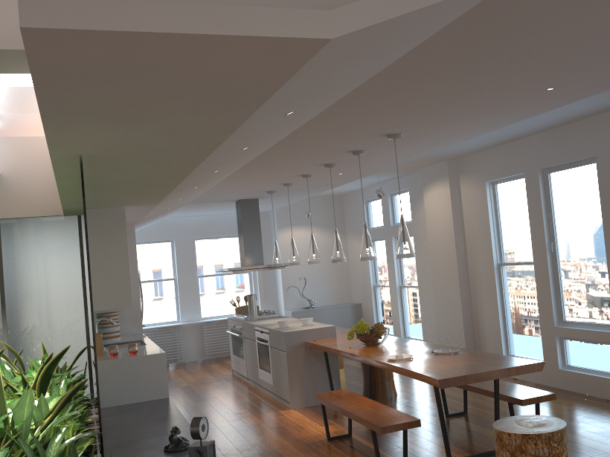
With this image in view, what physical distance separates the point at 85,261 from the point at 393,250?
681 cm

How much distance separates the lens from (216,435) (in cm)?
631

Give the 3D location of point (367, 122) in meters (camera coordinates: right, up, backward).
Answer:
(0.45, 0.75, -4.66)

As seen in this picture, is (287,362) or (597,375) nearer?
(597,375)

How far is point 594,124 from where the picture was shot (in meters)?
6.16

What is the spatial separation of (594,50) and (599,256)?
3.52 metres

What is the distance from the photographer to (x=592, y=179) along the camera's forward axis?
20.8 feet

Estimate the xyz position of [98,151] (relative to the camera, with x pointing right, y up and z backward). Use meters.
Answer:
(-1.10, 0.41, -3.56)

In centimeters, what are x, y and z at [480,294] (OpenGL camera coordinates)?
(219, -82, -814)

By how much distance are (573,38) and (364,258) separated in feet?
10.1

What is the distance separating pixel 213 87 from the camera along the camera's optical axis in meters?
2.47

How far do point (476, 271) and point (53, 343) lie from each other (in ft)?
16.2

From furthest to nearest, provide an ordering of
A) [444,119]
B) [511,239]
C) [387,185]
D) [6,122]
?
[387,185] → [511,239] → [6,122] → [444,119]

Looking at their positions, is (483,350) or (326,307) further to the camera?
(326,307)

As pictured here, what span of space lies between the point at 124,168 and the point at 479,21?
2401 millimetres

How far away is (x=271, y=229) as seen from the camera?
12.1 meters

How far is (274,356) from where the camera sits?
761cm

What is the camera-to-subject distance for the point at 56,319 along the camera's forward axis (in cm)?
685

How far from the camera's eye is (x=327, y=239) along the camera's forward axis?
39.4 feet

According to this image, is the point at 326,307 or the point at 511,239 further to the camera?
the point at 326,307

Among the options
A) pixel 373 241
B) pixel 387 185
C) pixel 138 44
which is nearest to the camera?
pixel 138 44

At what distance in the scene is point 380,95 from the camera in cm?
390

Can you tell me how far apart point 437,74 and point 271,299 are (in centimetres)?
890
